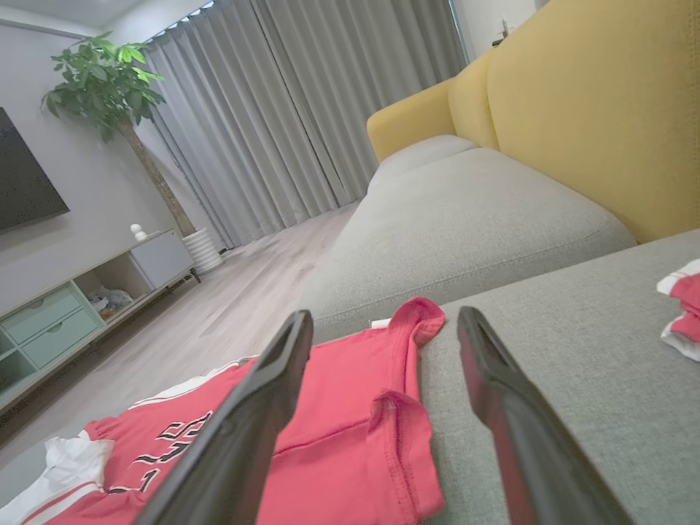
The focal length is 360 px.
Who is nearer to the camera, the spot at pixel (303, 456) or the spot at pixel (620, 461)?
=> the spot at pixel (620, 461)
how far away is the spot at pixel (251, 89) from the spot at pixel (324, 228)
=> about 1.56 m
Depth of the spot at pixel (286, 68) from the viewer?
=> about 3.41 m
